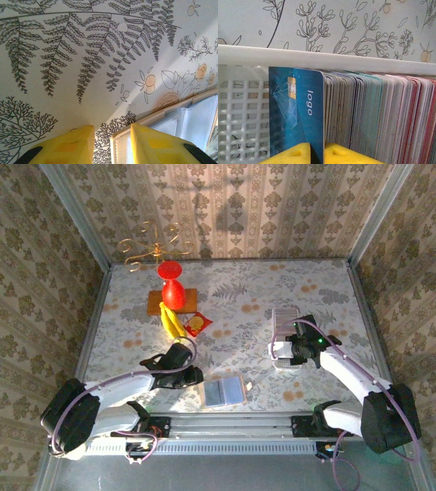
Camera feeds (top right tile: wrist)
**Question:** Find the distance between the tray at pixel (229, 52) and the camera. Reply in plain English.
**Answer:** Roughly 7.8 cm from the viewpoint.

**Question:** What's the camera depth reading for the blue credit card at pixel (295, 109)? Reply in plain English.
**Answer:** Approximately 9.6 cm.

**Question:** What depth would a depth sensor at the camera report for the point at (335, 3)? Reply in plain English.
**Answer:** Estimated at 14.2 cm.

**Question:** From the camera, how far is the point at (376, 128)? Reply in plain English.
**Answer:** 11.0 cm.

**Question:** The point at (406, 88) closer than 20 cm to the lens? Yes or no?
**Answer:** yes

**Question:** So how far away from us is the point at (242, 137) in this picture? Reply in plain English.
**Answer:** The depth is 12.9 cm.

